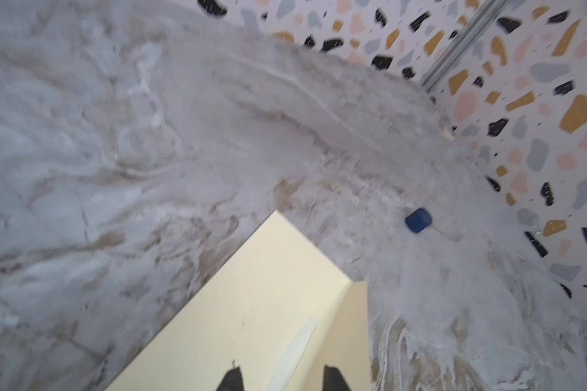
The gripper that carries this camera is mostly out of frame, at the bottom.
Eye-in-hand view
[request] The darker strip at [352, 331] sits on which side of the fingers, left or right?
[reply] right
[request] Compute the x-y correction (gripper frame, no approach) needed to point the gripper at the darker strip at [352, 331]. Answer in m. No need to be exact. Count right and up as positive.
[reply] (0.07, -0.12)
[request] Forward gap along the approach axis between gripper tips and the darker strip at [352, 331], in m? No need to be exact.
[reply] 0.14
